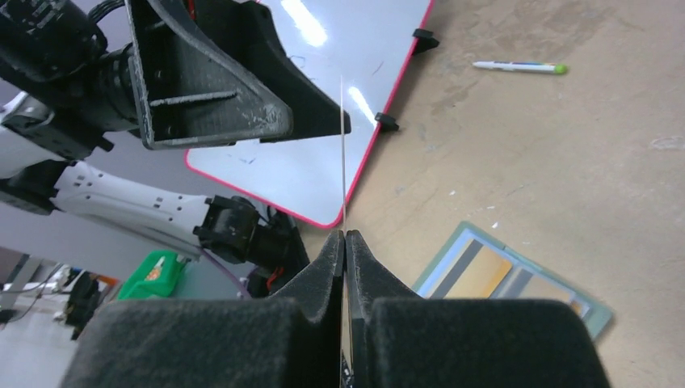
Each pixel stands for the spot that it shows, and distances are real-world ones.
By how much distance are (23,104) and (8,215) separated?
2.510 feet

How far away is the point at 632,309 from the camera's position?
250 millimetres

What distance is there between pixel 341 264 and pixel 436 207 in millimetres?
334

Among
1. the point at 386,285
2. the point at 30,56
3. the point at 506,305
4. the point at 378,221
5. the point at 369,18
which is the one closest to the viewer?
the point at 506,305

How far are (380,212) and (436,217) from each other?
0.305 ft

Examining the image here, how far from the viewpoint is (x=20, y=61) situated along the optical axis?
0.215m

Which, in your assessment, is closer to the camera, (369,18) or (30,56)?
(30,56)

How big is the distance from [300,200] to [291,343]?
52.2 cm

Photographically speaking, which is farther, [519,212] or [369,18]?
[369,18]

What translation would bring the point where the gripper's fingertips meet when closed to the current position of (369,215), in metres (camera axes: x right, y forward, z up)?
(0.030, 0.347, -0.006)

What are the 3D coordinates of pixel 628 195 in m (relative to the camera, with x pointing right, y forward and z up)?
(0.228, 0.283, 0.004)

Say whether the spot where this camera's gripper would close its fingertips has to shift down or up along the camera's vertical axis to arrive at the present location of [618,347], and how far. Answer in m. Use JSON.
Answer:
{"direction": "down", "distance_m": 0.090}

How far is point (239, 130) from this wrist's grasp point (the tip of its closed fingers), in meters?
0.082

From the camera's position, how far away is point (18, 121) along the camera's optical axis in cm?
28.3

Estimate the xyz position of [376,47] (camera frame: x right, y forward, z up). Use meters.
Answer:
(0.044, 0.562, 0.245)

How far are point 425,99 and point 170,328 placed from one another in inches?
21.08

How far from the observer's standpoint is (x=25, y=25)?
0.205 meters

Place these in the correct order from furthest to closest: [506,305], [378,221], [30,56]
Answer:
1. [378,221]
2. [30,56]
3. [506,305]

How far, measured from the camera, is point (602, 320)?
25.8cm

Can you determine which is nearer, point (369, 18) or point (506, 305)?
point (506, 305)

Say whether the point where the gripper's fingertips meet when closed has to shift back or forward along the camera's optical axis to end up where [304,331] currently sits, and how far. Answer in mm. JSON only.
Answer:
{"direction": "back", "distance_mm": 108}

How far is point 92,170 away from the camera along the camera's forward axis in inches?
18.75

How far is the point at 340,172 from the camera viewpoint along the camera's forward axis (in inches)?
21.47

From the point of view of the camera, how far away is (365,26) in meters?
0.574

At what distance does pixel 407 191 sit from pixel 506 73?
19.2 centimetres

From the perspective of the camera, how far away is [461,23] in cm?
54.8

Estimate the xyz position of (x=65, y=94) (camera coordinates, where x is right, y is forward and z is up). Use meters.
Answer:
(-0.203, 0.248, 0.075)
